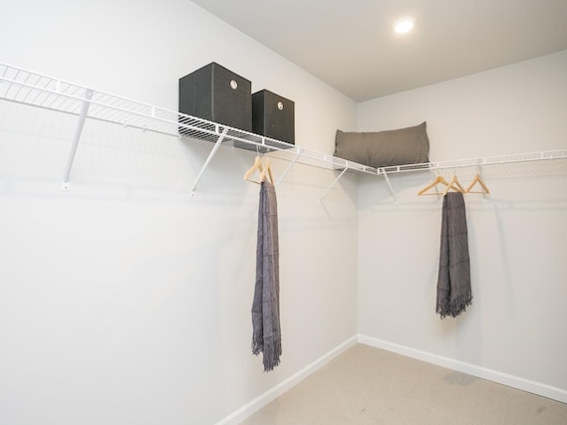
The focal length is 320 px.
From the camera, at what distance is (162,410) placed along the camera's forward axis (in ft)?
5.08

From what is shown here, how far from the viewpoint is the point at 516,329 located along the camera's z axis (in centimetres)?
237

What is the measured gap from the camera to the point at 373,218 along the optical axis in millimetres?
3027

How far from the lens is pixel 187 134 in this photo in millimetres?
1611

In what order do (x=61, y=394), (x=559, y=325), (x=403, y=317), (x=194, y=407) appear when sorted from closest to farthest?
(x=61, y=394)
(x=194, y=407)
(x=559, y=325)
(x=403, y=317)

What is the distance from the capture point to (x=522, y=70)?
2.36 m

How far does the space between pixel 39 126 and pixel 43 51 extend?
0.29 meters

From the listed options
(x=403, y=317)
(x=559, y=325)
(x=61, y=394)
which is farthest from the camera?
(x=403, y=317)

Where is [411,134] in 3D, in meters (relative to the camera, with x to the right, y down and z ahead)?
(1.05, -0.64, 2.66)

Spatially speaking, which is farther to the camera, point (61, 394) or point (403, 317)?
point (403, 317)

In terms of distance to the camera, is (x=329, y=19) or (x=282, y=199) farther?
(x=282, y=199)

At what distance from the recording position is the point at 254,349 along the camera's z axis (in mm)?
1618

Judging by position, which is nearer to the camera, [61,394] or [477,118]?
[61,394]

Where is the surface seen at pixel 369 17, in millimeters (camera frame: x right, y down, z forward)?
(485, -1110, 1829)

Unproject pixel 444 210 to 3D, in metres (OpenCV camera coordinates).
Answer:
(1.19, -0.01, 2.39)

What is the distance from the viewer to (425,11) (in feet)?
5.82

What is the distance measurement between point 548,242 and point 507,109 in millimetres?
994

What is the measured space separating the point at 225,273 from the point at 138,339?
1.87 feet

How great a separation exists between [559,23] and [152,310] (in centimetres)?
274

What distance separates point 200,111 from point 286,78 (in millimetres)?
1050

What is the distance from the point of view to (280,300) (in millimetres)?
2260

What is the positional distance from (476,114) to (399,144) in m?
0.61

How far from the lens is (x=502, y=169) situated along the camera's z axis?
241 centimetres
